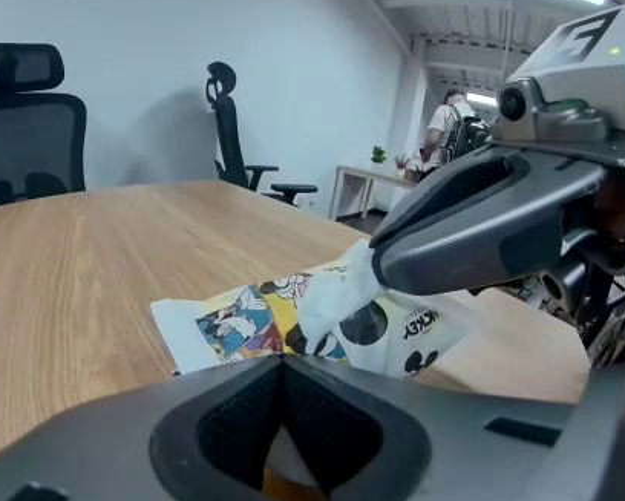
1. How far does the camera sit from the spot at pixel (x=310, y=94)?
1800 mm
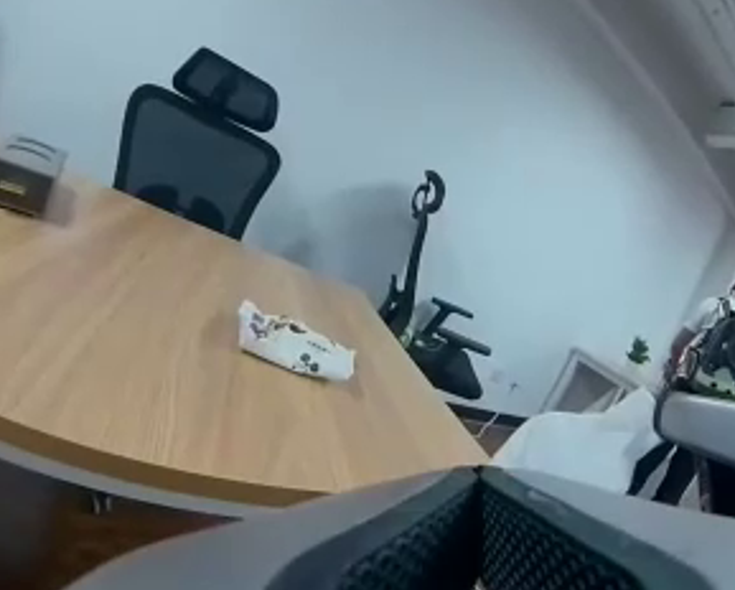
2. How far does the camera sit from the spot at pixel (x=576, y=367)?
2618 mm
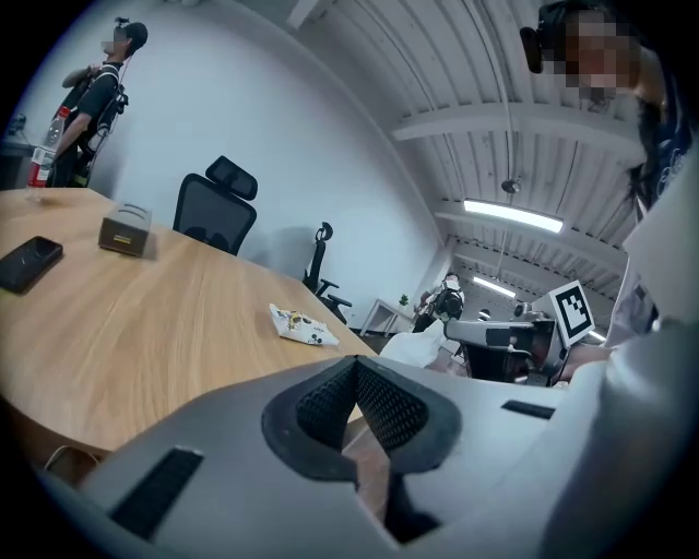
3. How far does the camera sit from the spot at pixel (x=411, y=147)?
1960 mm
